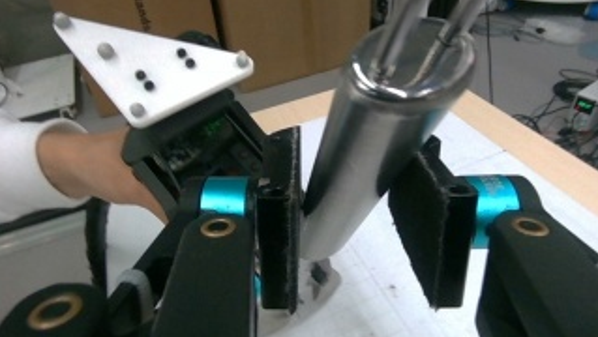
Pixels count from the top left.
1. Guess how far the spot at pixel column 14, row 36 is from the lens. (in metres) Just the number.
2.23
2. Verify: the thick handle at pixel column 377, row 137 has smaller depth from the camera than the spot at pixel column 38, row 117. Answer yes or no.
Yes.
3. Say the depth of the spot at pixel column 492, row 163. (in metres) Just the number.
0.52
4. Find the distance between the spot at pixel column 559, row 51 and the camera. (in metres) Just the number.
2.19
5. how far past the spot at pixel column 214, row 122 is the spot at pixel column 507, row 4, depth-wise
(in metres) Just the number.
2.48
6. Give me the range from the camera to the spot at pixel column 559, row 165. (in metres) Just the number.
0.52
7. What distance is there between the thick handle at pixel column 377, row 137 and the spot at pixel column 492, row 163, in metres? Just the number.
0.50
